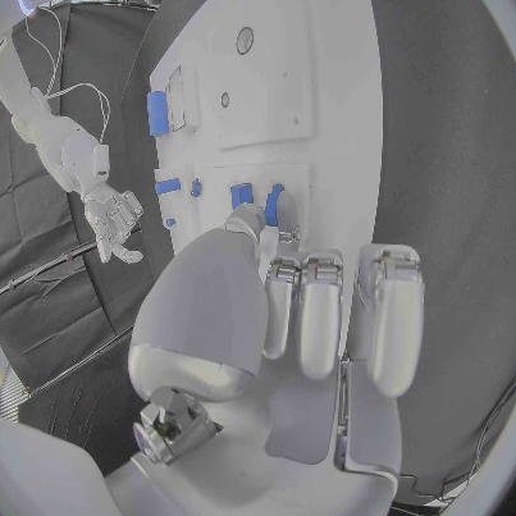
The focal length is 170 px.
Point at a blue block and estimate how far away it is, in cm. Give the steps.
Location: (155, 101)
Opposite edges: (156, 91), (159, 134)
Apparent size = √((159 - 156)² + (134 - 91)²) = 43 px
Actual size ≈ 6.2 cm
Depth = focal length · actual size / apparent size = 170 · 6.2 / 43 = 24.5 cm
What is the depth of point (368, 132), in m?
0.090
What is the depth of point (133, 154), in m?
0.490
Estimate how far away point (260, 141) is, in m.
0.143
